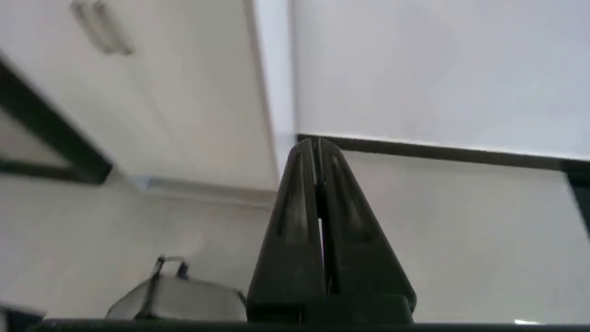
Q1. camera to the point at x=372, y=194 distance pls
I need it in cm. No need to be exact.
A1. 110

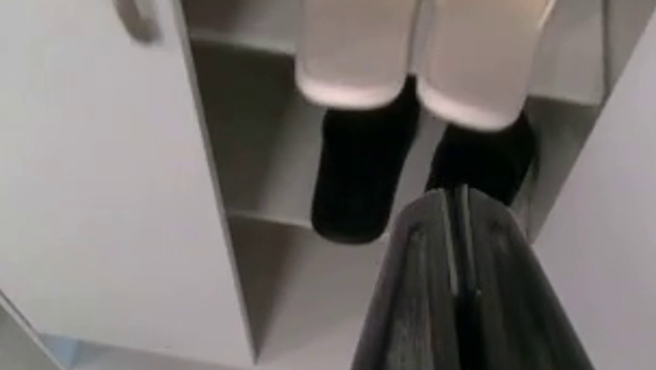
Q2. camera to the black slippers seen at x=360, y=182 distance pls
I need it in cm. No need to be exact.
A2. 75

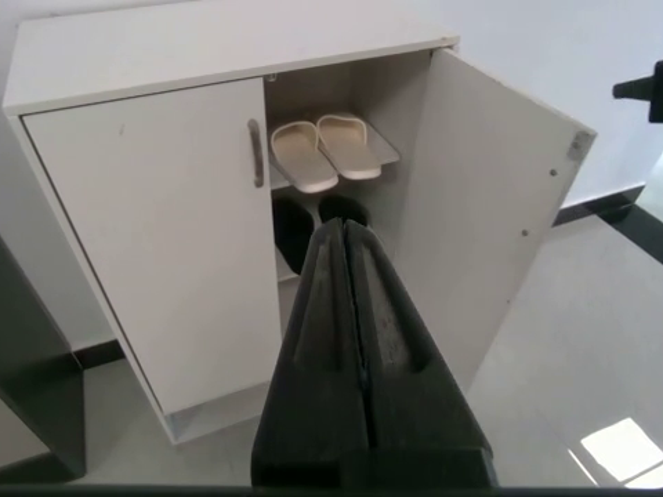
Q3. camera to the cabinet seen at x=142, y=207 distance pls
I need it in cm. No need to be exact.
A3. 51

